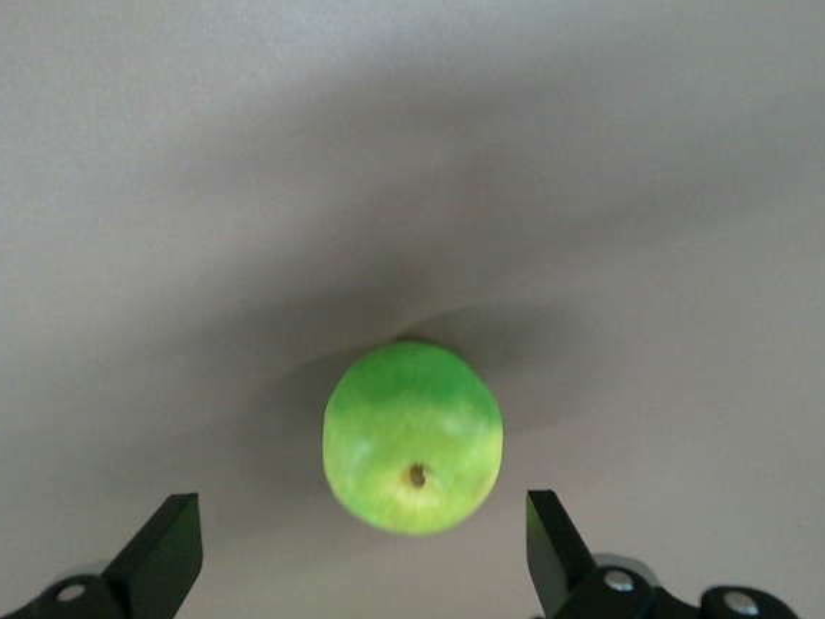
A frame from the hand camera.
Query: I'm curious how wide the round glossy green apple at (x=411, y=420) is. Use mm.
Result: 77 mm
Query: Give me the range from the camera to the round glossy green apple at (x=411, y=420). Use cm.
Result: 22.3 cm
